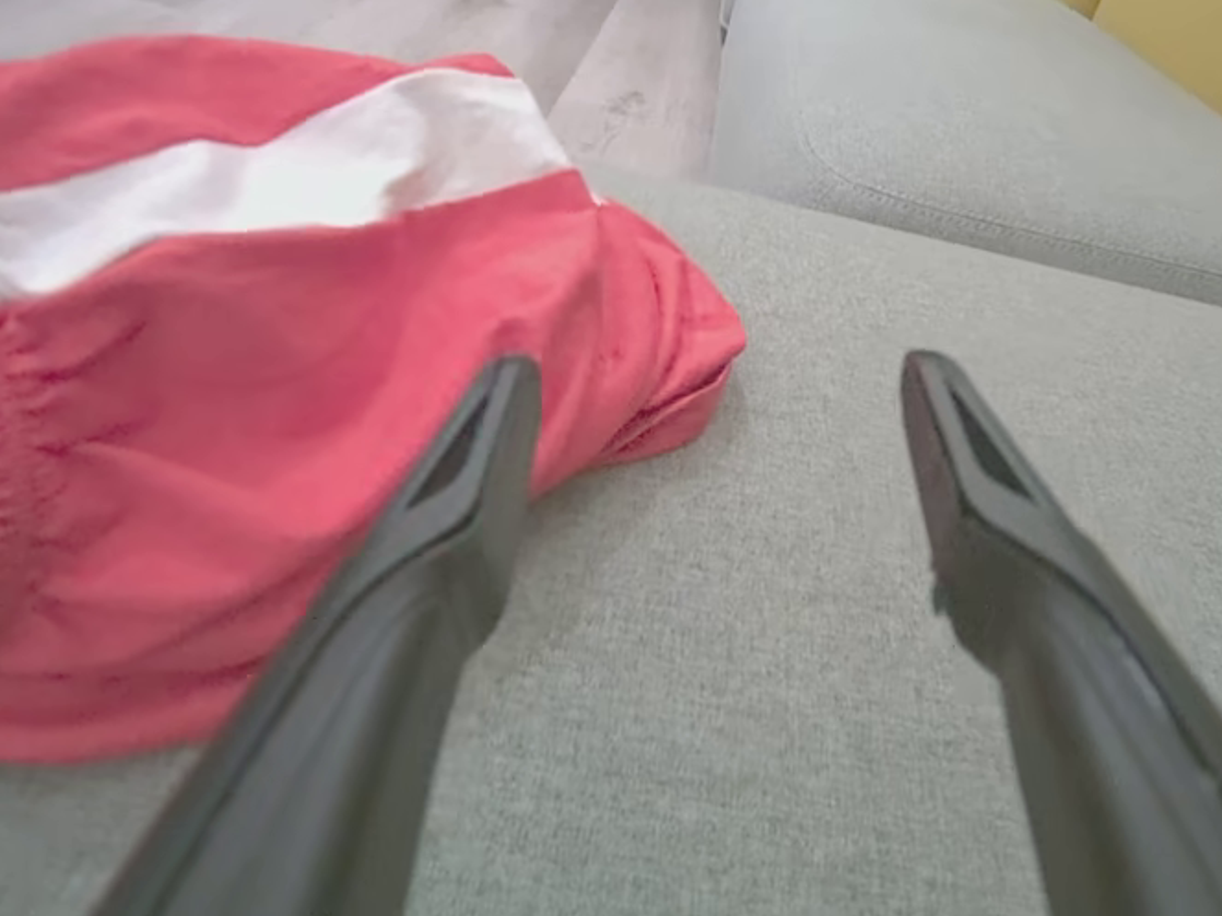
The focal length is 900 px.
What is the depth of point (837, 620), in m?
0.227
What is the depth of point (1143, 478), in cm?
30.4
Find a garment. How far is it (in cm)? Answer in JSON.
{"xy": [54, 389], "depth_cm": 15.1}
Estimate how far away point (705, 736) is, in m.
0.196
